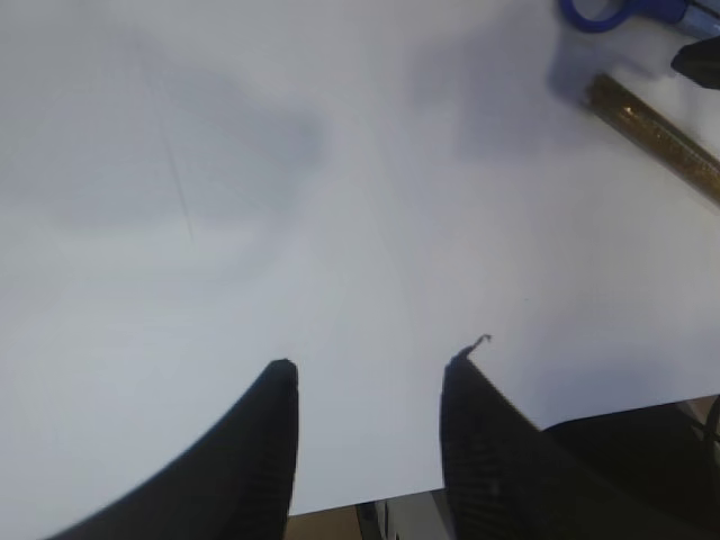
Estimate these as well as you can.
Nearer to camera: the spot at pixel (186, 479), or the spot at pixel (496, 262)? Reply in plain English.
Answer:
Comparing the spot at pixel (186, 479) with the spot at pixel (496, 262), the nearer to the camera is the spot at pixel (186, 479).
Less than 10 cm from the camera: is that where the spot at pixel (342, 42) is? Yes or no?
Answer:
No.
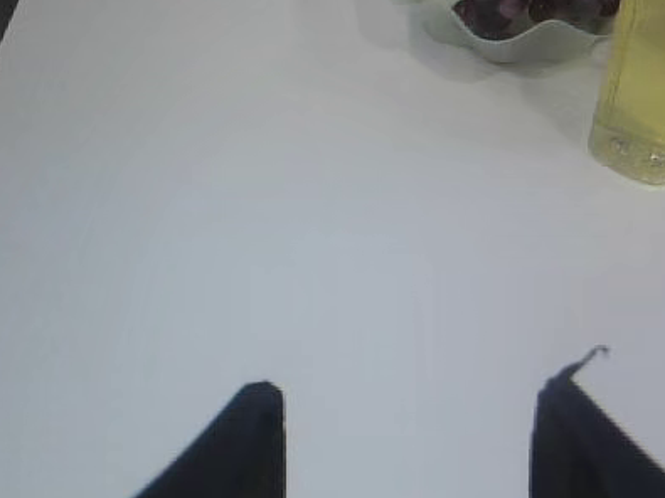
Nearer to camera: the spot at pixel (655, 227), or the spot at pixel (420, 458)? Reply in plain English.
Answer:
Comparing the spot at pixel (655, 227) with the spot at pixel (420, 458), the nearer to the camera is the spot at pixel (420, 458).
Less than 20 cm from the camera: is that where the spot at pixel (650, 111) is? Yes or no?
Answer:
No.
